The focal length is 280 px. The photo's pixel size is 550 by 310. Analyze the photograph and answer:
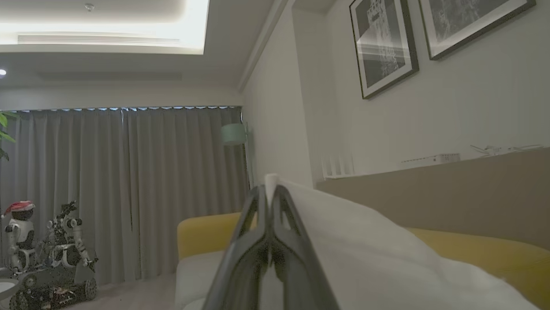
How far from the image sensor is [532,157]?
69.9 centimetres

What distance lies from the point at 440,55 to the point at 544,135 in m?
0.52

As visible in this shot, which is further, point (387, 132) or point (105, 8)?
point (105, 8)

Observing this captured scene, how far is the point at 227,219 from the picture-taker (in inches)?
107.23

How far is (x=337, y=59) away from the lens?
207.4cm

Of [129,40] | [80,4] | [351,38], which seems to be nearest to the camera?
[351,38]

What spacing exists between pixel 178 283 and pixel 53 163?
2460 mm

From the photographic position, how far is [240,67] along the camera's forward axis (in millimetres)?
3453

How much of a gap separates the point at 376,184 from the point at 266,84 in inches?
73.66

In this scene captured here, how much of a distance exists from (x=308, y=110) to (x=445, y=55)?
91.9cm

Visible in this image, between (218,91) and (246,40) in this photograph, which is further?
(218,91)

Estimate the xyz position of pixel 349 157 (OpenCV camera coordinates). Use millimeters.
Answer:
(513, 20, 1970)

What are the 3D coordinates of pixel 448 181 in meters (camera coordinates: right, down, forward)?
(0.567, 0.089, 0.928)

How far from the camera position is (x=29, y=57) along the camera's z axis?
2.72 metres

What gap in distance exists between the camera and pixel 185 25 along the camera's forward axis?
280.4 cm

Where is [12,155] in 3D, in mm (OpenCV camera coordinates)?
(-2995, 4, 3051)

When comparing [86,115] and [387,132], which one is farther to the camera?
[86,115]

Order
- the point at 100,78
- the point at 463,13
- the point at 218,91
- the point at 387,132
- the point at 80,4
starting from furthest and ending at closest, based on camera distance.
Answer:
the point at 218,91, the point at 100,78, the point at 80,4, the point at 387,132, the point at 463,13

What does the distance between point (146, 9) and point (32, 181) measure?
91.76 inches

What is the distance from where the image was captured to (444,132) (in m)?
1.25

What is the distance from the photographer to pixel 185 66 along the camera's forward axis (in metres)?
3.29

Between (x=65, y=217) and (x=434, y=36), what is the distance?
340.4 cm
